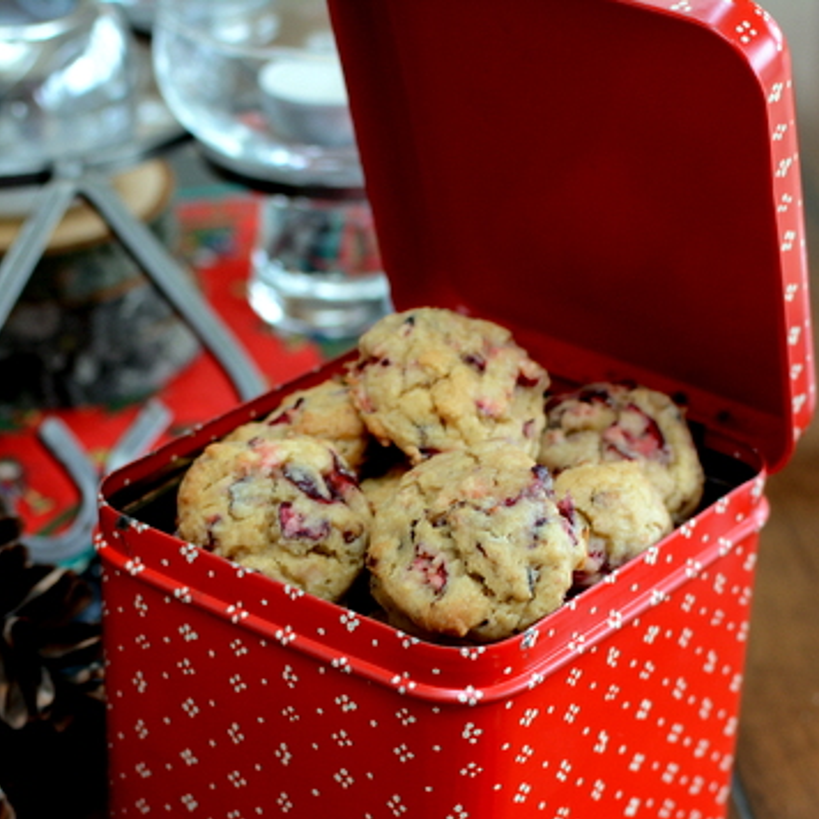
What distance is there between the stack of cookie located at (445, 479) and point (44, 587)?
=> Just about 0.139 m.
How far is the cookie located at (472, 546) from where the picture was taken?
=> That's 0.546 m.
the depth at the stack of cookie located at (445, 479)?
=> 0.561 m from the camera.
